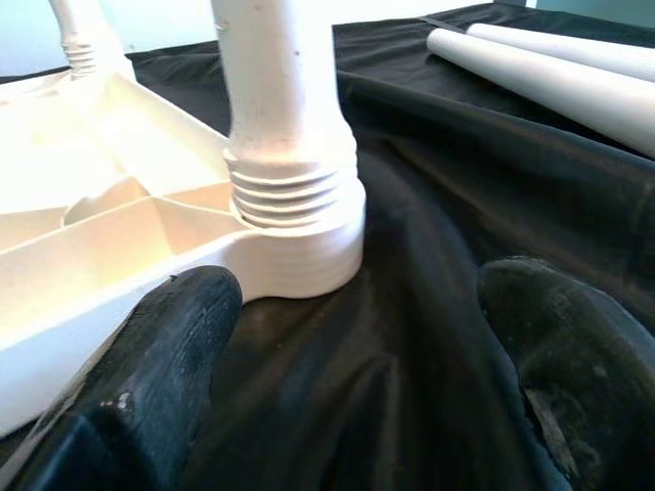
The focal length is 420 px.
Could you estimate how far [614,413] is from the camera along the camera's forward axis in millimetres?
61

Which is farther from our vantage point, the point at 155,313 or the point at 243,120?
the point at 243,120

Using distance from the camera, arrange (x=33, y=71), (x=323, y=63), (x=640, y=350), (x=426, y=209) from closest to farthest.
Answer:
(x=640, y=350) → (x=323, y=63) → (x=426, y=209) → (x=33, y=71)

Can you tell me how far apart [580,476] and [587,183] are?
136mm

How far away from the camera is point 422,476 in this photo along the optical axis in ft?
0.344

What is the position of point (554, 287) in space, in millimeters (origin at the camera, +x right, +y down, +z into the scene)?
(41, 9, 75)

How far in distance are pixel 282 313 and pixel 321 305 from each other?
1.6cm

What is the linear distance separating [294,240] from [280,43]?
64 millimetres

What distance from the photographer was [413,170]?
9.52 inches

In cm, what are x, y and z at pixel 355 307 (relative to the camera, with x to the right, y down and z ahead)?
(1.1, 2.6, 16.0)

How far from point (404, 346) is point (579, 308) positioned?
0.254 ft

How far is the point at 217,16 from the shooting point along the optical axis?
12.0cm

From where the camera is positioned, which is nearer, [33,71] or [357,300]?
[357,300]

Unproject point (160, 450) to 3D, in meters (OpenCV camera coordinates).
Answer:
(-0.026, 0.032, 0.063)

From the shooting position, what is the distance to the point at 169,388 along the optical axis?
2.52 inches

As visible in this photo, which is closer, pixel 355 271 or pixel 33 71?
pixel 355 271

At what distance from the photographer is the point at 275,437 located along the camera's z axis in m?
0.117

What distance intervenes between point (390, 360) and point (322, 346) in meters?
0.025

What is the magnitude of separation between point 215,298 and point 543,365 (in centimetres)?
6.4

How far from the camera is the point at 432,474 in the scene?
105 millimetres

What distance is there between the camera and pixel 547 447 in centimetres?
7.9

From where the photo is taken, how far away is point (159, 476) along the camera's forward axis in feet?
0.205

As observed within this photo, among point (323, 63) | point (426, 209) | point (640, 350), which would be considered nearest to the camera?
point (640, 350)
